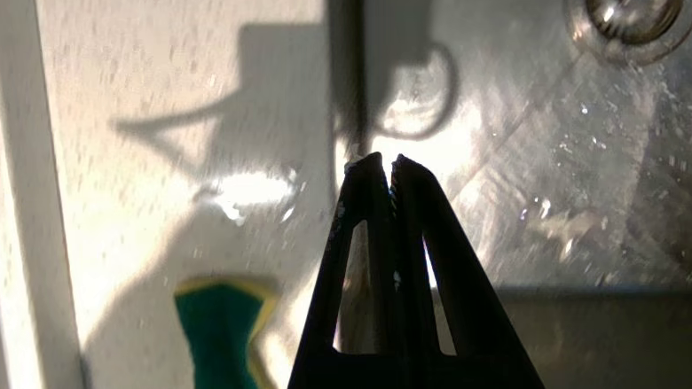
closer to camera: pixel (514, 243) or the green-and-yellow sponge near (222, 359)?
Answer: The green-and-yellow sponge near (222, 359).
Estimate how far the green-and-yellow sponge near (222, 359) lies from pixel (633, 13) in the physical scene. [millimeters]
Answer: Approx. 459 millimeters.
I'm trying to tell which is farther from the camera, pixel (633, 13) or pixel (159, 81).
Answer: Pixel (633, 13).
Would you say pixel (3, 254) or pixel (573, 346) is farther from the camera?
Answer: Pixel (573, 346).
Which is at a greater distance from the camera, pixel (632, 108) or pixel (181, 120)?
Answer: Pixel (632, 108).
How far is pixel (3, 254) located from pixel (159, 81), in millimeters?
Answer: Approx. 113 millimeters.
